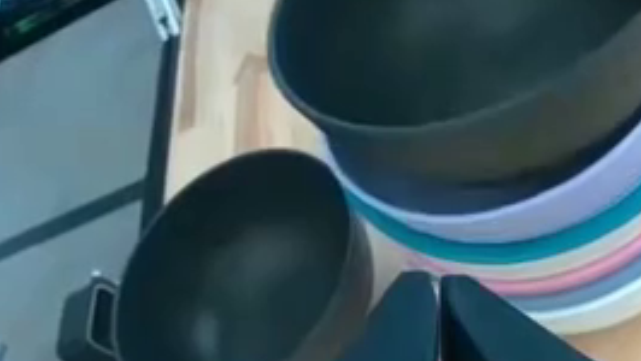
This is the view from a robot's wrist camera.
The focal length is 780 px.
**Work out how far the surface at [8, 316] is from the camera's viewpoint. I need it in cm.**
209.1 centimetres.

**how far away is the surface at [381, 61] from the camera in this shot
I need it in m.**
0.331 metres.

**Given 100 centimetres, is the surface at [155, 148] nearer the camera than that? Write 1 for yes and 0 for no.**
1

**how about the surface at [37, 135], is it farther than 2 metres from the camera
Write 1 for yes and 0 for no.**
1

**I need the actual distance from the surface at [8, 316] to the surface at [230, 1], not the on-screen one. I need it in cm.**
163.5 centimetres.

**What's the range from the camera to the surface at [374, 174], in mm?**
274 millimetres.

